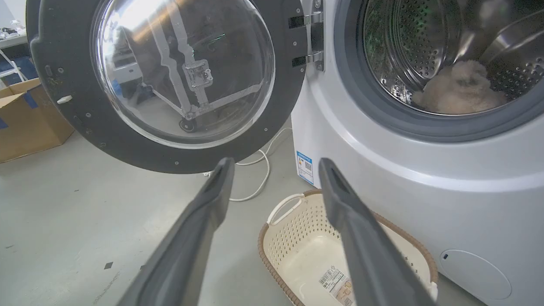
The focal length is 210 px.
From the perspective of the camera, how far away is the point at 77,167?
1203 mm

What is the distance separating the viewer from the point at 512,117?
0.887ft

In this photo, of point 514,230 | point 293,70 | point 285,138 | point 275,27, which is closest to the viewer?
point 514,230

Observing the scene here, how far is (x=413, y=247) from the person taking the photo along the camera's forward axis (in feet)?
1.254

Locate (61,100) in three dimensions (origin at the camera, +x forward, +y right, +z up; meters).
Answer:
(0.335, -0.334, 0.083)

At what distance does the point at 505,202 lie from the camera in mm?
291

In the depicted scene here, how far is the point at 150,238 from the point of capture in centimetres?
69.4

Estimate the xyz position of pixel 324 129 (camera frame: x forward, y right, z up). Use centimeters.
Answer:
(54.8, 13.7, 6.0)

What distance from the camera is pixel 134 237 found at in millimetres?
708

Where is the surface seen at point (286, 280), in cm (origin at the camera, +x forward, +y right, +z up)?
(50.4, 3.8, -31.5)

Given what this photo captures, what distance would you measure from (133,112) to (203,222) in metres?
0.377

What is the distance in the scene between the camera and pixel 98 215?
822 millimetres

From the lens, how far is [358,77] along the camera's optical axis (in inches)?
17.73

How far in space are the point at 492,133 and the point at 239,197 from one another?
68.6 cm

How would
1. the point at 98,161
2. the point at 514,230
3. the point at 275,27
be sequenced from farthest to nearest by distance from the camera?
the point at 98,161
the point at 275,27
the point at 514,230

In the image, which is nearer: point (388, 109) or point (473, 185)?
point (473, 185)

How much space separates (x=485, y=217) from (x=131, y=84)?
2.059ft

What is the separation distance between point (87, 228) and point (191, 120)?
2.384 feet

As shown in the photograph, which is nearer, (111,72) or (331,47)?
(111,72)

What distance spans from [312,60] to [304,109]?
5.17 inches

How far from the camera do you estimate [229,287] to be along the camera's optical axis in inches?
20.53

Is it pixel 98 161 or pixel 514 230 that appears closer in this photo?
pixel 514 230

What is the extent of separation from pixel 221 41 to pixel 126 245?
0.706m
